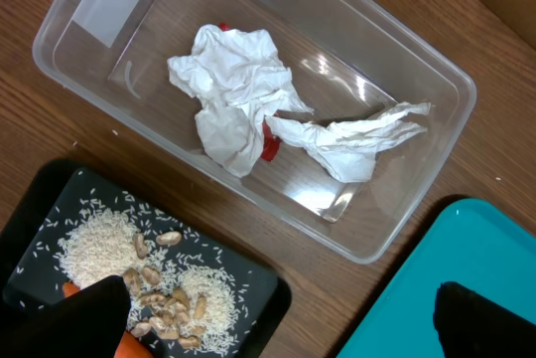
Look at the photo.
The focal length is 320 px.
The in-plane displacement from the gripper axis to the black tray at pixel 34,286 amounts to 25.9 cm to the left and 17.2 cm down.
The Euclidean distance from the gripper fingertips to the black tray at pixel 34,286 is 35.8 cm.
